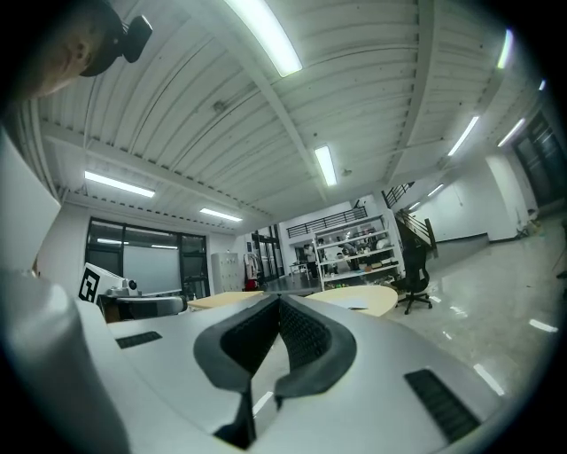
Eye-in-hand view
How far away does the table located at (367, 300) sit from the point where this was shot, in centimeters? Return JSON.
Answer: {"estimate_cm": 95.8}
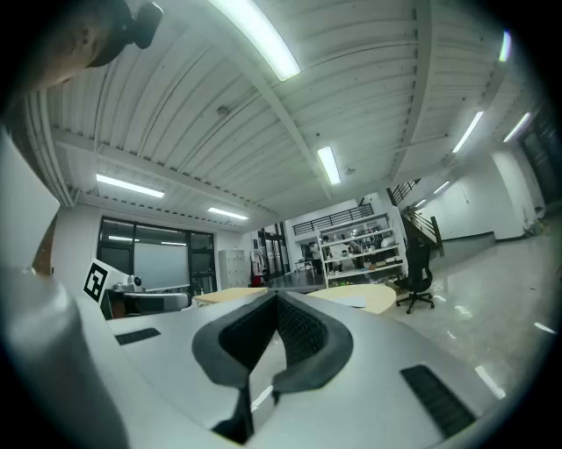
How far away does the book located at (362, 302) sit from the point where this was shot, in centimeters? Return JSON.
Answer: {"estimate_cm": 91.2}
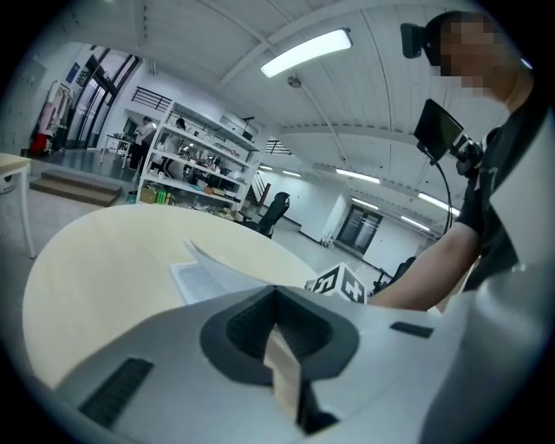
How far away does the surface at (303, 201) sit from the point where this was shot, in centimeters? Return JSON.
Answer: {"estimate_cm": 537.6}
